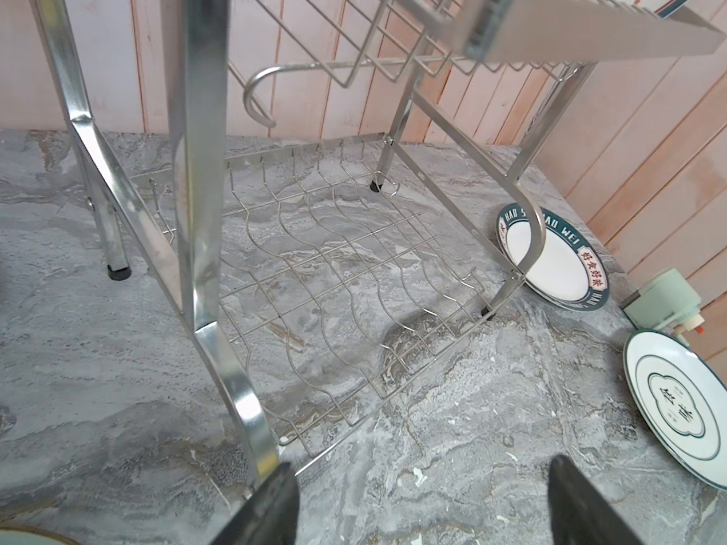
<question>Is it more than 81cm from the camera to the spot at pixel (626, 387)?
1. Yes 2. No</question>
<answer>2</answer>
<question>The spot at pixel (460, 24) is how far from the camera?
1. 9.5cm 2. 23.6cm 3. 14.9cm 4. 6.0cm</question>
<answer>4</answer>
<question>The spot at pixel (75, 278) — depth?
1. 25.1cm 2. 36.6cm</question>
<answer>2</answer>
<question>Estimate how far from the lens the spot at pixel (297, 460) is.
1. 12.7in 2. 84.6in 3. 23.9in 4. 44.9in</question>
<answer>1</answer>
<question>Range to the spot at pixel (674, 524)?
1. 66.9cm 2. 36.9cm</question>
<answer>2</answer>
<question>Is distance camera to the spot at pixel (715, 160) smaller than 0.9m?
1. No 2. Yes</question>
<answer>2</answer>
